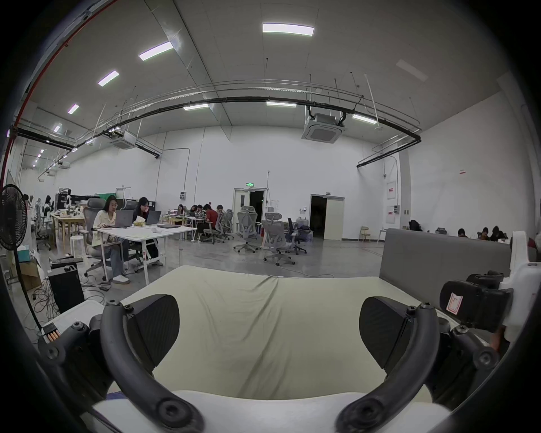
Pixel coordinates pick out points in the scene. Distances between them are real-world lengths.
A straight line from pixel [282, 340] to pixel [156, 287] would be 89.8 centimetres long.
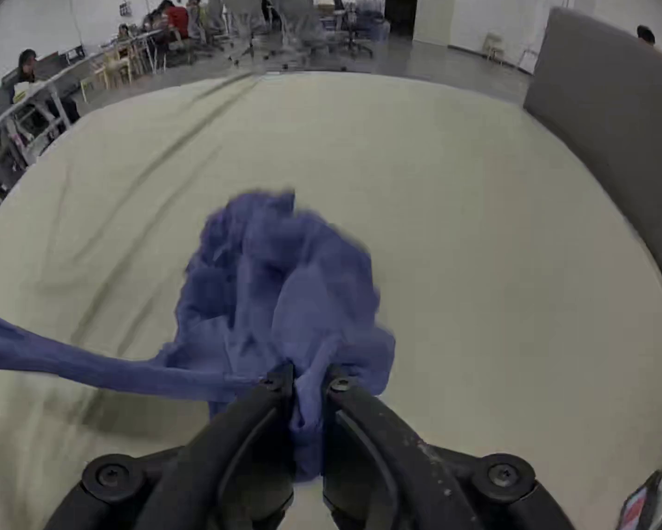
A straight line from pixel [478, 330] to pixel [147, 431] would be 35.5 centimetres long.
